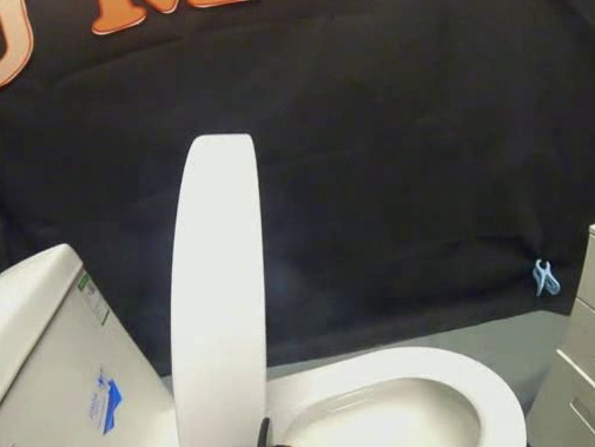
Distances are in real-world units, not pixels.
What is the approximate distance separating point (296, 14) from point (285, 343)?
48.09 inches

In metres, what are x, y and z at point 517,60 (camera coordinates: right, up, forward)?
(0.671, 0.612, 0.897)

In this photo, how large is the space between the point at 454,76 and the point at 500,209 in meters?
0.509

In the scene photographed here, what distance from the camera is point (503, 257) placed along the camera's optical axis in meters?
1.206

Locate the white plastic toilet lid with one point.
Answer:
[218,288]

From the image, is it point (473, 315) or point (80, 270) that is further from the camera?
point (473, 315)

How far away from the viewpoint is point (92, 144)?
0.845m

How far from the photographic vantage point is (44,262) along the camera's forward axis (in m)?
0.378

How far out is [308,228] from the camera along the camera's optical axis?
1080 mm

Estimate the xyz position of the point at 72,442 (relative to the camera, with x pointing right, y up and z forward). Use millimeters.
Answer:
(-213, -228, 252)

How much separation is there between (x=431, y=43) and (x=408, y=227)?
0.642 m

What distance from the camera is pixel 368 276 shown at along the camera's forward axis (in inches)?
47.16

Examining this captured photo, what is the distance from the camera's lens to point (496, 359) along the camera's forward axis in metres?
1.118

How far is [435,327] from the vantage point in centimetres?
132.2

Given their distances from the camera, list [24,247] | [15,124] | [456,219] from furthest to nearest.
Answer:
1. [456,219]
2. [24,247]
3. [15,124]

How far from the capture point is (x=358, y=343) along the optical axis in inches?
54.03

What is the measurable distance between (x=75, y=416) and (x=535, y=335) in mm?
1510

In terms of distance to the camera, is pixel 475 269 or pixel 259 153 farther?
pixel 475 269
